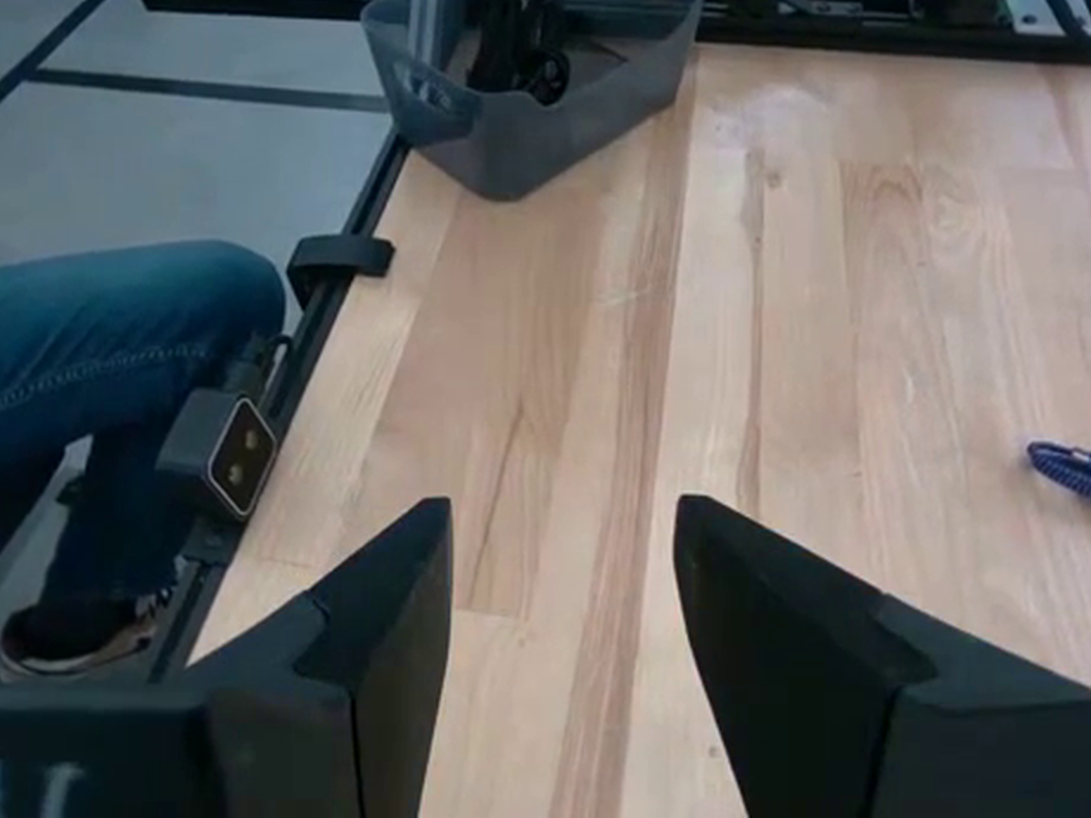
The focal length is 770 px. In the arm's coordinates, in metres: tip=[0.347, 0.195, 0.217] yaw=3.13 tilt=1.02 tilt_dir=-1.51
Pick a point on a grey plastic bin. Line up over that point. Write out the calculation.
Grey plastic bin: at (501, 141)
Where the gripper would land: (584, 809)
Gap right in the picture ≈ -0.023 m
Gap up in the picture ≈ 0.340 m
Picture right, in the arm's axes = (cos(yaw), sin(yaw)) = (cos(3.13), sin(3.13)) = (-1.000, 0.012)
Picture up, in the arm's axes = (-sin(yaw), cos(yaw)) = (-0.012, -1.000)
Move = gap right · picture right + gap up · picture up = -0.023 · (-1.000, 0.012) + 0.340 · (-0.012, -1.000) = (0.019, -0.340) m
New position = tip + move = (0.347, 0.195) + (0.019, -0.340) = (0.366, -0.145) m
Distance to move = √(0.019² + (-0.340)²) = 0.341 m
Lined up to begin with (within 0.02 m)? 0.341 ≥ 0.02, so no
